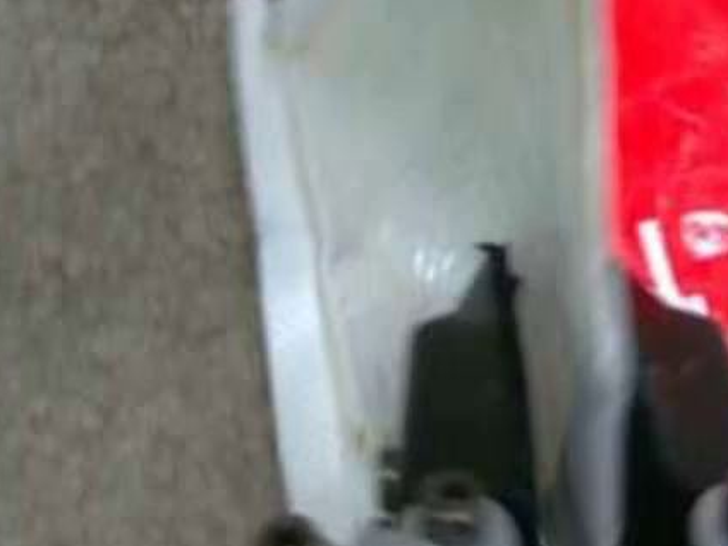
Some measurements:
Comparing how far the spot at (658, 400) and the spot at (490, 251) are from the camera, the farther is the spot at (490, 251).
Measured from the camera, the spot at (455, 246) is 0.132 m away.
From the lens, the spot at (445, 148) is about 0.134 m away.
The spot at (447, 146) sits 0.134 m from the camera.
The direct distance between the spot at (658, 400) and the spot at (490, 251) works out to 0.037 m.
